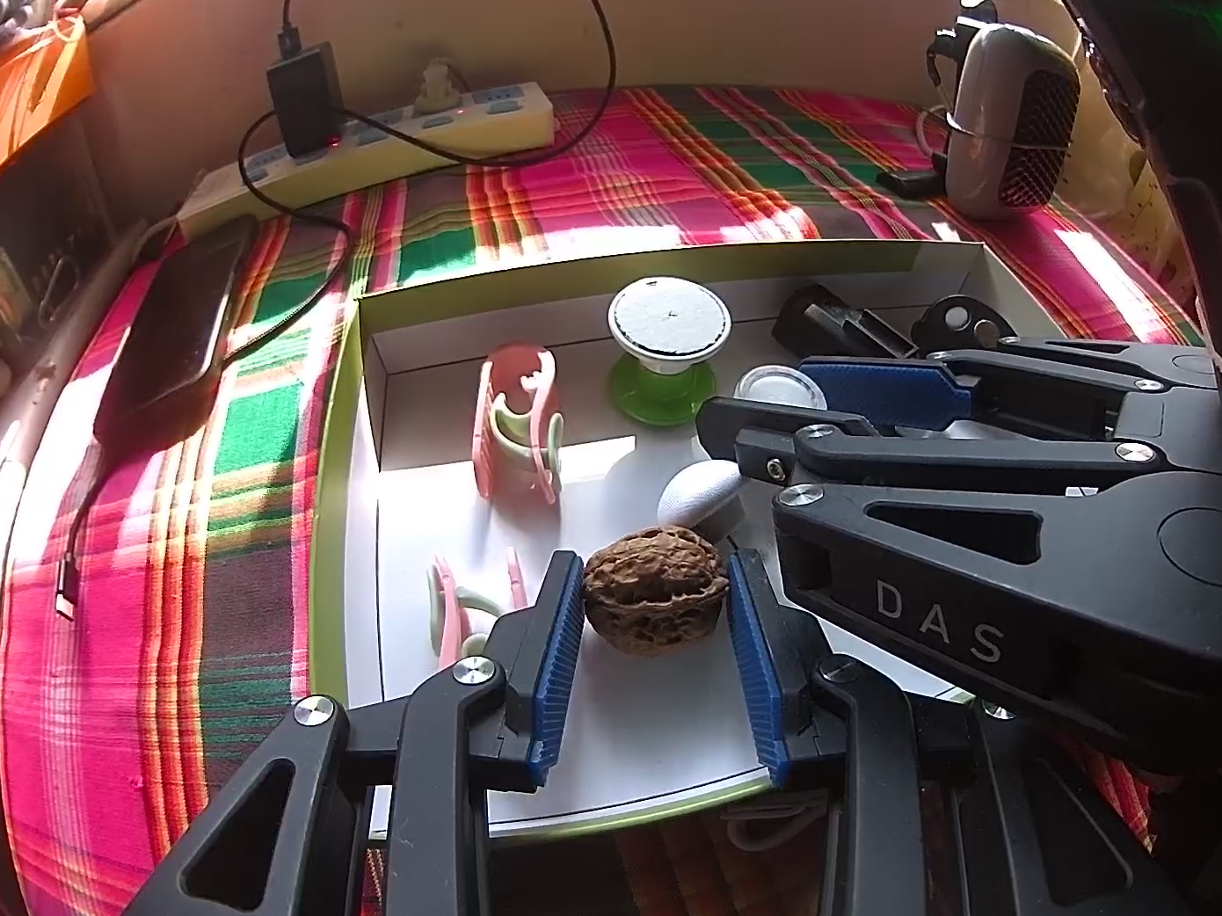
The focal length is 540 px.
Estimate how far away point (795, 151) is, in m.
0.318
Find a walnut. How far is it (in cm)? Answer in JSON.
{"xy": [655, 586], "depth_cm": 10.6}
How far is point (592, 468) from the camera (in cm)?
15.3
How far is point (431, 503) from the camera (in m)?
0.143
